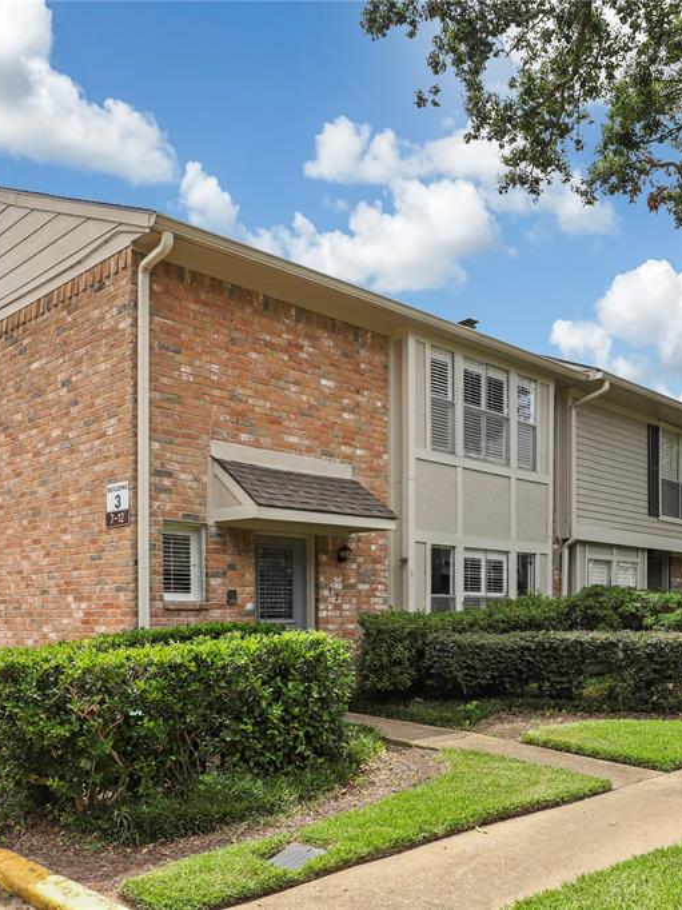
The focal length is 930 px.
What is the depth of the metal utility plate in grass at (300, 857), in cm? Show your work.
Edges: (269, 862), (324, 851)
Actual size ≈ 34.4 cm
Size in the image = √((324 − 269)² + (862 − 851)²) = 56 px
Distance from the camera = focal length × actual size / size in the image = 930 × 34.4 / 56 = 571.3 cm
